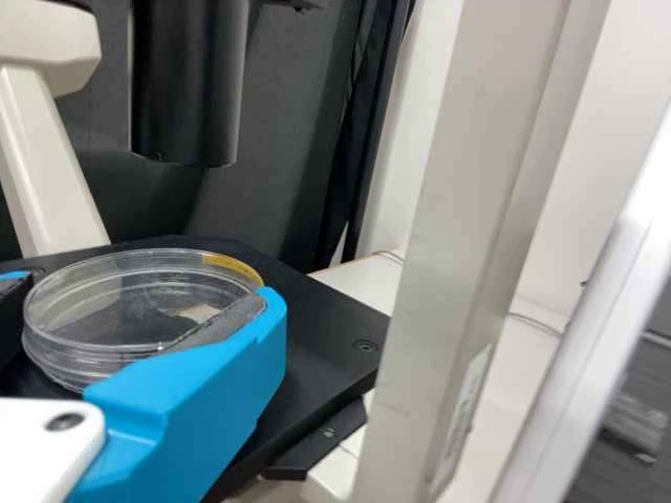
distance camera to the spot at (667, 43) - 44.1 cm
